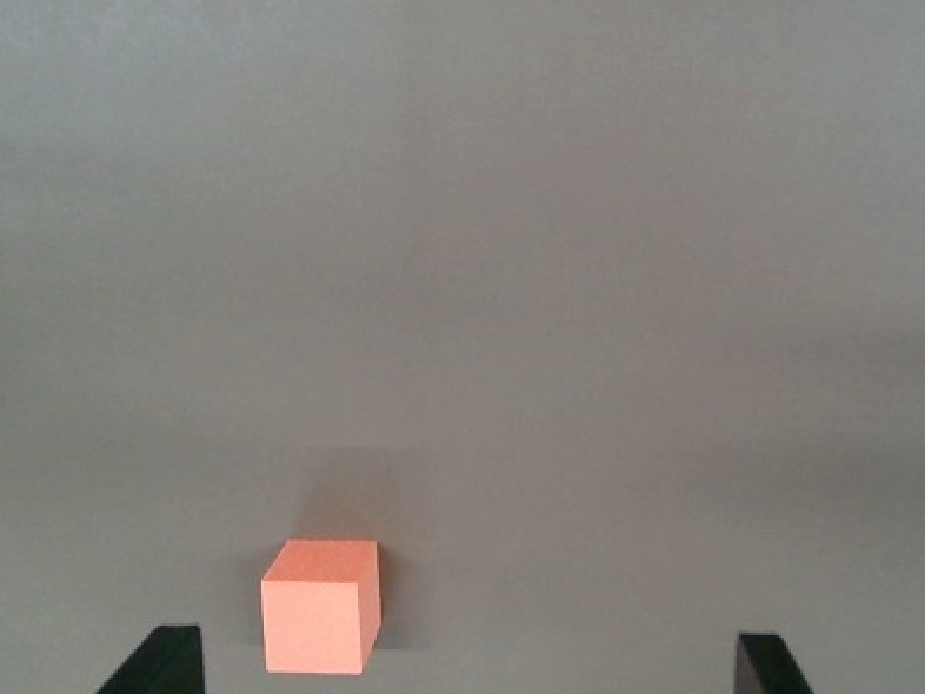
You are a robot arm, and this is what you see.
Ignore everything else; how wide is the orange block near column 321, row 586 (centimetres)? Approx. 7.4 centimetres.
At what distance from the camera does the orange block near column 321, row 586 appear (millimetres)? Approx. 555 millimetres.
